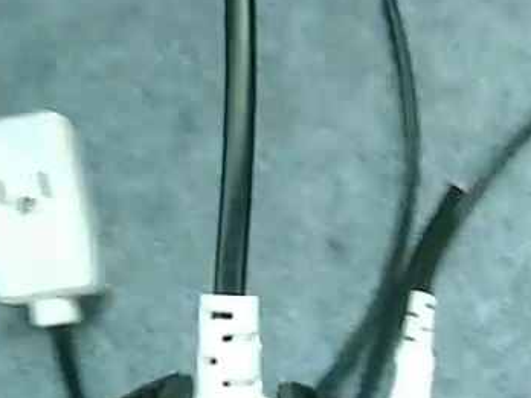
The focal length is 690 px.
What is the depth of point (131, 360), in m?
0.20
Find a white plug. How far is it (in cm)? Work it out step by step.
Position in the image: (32, 217)
Edge pixels: (13, 115), (52, 324)
Apparent size = sqrt((52 - 13)**2 + (324 - 115)**2) = 213 px
True size ~ 5.5 cm
Distance = focal length * true size / apparent size = 690 * 5.5 / 213 = 17.8 cm
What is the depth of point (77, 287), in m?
0.18
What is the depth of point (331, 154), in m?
0.20
